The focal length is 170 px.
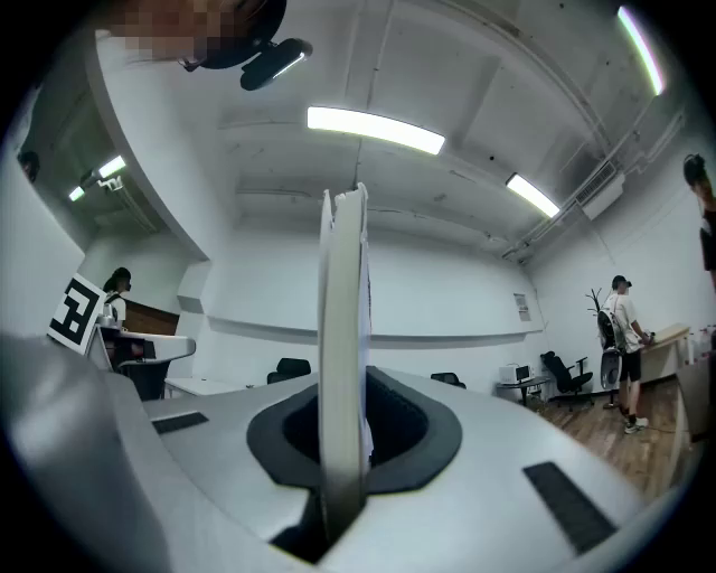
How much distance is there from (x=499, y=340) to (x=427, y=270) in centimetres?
176.4

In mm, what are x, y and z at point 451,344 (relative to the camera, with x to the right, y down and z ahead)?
(1291, 848, 2137)

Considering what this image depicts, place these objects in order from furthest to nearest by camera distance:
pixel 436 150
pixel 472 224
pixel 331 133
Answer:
pixel 472 224 > pixel 331 133 > pixel 436 150

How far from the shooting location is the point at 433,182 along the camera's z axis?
2.082m

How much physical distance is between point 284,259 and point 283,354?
3.963ft

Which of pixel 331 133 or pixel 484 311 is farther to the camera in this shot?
pixel 484 311

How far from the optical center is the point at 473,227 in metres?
2.424

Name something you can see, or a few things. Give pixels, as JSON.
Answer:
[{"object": "notebook", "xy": [345, 336]}]

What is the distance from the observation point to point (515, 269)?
2.945 meters

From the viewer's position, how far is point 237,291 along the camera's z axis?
1849mm

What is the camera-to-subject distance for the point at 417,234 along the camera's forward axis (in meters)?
2.711

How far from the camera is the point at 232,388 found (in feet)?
4.228

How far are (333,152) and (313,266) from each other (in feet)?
4.870

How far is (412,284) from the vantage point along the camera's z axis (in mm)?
2285

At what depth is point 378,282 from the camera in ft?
7.251

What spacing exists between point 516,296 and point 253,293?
14.568 ft

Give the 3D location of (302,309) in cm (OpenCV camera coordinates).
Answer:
(-66.4, 29.8, 190.0)

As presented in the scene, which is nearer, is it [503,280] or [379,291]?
[379,291]
